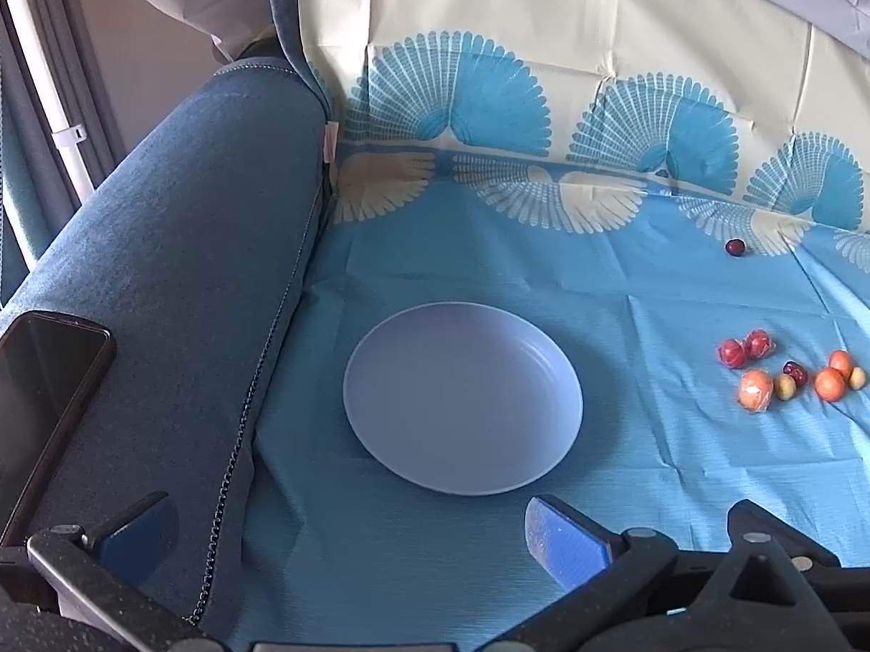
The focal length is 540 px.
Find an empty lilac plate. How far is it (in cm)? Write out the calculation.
Pixel: (463, 398)
Edge pixels: (343, 399), (582, 399)
Apparent size = 582 - 343 = 239 px
Actual size ~ 19.5 cm
Depth = focal length * actual size / apparent size = 540 * 19.5 / 239 = 44.1 cm
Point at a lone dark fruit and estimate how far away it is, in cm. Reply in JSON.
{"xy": [735, 247], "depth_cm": 54.6}
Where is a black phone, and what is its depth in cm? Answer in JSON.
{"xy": [6, 421], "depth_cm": 24.1}
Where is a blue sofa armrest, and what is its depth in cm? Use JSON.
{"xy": [171, 292], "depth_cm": 34.1}
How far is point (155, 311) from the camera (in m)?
0.324
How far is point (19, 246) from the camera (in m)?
0.732
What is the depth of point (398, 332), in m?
0.471
